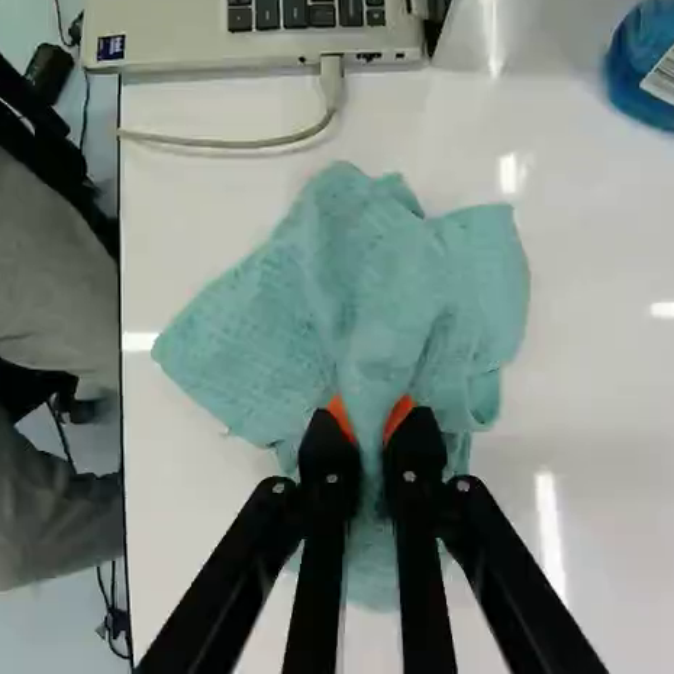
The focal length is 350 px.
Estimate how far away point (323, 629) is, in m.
0.08
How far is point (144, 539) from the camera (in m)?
0.19
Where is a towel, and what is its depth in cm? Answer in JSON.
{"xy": [370, 300], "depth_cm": 15.0}
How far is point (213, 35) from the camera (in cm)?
21.5
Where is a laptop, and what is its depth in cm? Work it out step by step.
Position in the image: (148, 25)
Endpoints: (84, 25), (421, 25)
Size in pixels = 421 - 84 = 337 px
Real size: about 21.5 cm
Depth = focal length * real size / size in pixels = 350 * 21.5 / 337 = 22.3 cm
